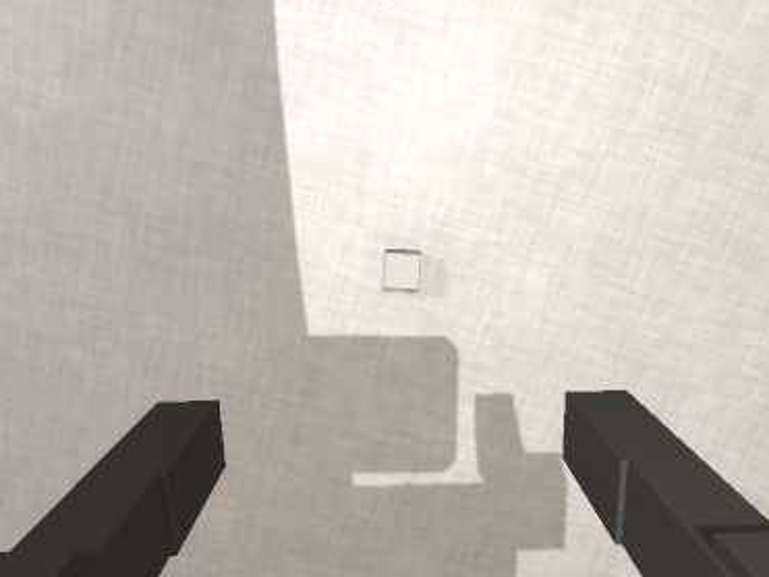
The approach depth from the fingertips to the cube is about 0.21 m.
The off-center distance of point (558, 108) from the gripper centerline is 0.09 m to the right.
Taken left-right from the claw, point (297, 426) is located 0.06 m to the left.
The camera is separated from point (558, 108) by 0.35 m.
